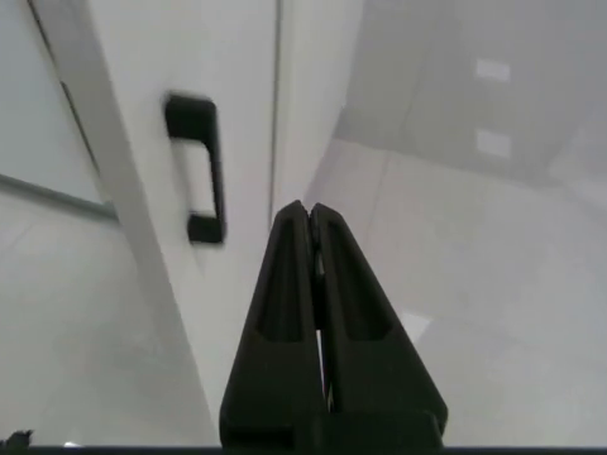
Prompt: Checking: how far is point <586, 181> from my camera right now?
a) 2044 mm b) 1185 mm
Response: b

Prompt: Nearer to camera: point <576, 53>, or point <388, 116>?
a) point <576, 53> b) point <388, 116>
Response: a

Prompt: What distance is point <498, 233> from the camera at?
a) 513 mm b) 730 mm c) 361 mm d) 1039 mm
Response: d

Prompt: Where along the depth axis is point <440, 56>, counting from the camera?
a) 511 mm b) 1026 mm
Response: b

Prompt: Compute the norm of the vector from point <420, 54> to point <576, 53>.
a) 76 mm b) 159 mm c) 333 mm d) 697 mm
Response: c

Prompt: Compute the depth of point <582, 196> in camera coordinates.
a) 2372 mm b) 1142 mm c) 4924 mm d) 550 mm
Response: b

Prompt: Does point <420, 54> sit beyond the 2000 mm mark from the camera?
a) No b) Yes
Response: a

